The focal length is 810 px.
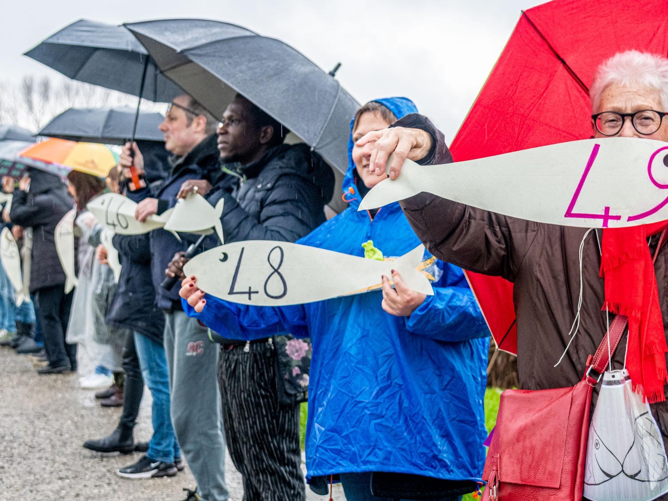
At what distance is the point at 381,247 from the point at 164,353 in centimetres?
265

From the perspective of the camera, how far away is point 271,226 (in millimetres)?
3291

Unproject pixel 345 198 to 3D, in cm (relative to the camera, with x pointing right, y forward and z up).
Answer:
(4, 274, 18)

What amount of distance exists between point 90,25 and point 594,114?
4.01 m

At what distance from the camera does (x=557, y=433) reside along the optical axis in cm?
181

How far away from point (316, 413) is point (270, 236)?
33.5 inches

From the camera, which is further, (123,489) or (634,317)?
(123,489)

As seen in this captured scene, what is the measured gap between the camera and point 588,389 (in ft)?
5.86

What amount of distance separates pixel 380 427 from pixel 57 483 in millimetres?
3305

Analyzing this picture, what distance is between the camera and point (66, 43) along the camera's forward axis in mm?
4842

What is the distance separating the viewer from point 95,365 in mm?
8809

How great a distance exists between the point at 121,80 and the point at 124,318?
5.39 ft

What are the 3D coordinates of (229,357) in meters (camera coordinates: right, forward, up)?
(-0.43, 3.40, -0.45)

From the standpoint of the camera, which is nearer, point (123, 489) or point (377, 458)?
point (377, 458)

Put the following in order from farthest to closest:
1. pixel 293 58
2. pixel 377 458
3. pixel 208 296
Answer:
pixel 293 58 → pixel 208 296 → pixel 377 458

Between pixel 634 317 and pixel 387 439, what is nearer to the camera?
pixel 634 317

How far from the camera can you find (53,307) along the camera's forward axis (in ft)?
27.9

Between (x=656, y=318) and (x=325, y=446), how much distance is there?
1.17 m

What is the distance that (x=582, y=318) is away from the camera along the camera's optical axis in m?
1.85

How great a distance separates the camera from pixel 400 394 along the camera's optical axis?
248 cm

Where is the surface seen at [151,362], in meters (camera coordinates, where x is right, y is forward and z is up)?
(-1.06, 4.82, -0.66)

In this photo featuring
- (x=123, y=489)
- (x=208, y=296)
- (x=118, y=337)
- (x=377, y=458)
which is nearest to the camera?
(x=377, y=458)

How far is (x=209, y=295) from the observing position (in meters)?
2.94
